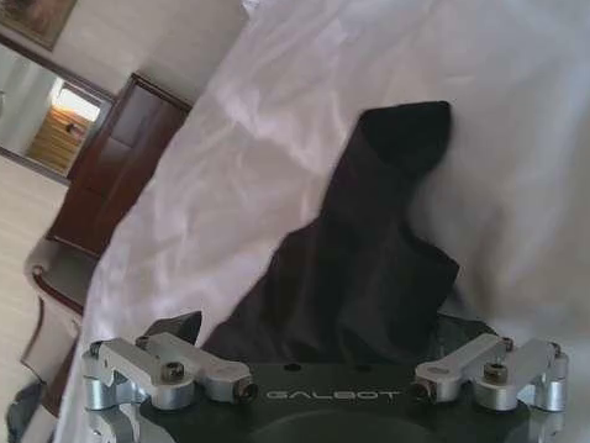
From the viewpoint of this photo, point (x=8, y=373) is 372 centimetres away.
Point (x=431, y=119) has a depth from the camera of 26 centimetres.
The distance between the camera and point (x=490, y=179) comes out to 23 centimetres.
When point (x=93, y=68) and point (x=417, y=47) are compared by distance to the camera, the closer is point (x=417, y=47).
The scene depth at point (x=29, y=309) is 360 centimetres.
Measured from the camera, point (x=205, y=143) is 93 centimetres away.
The distance separating point (x=490, y=179) and point (x=205, y=143) is roughly 76 centimetres.
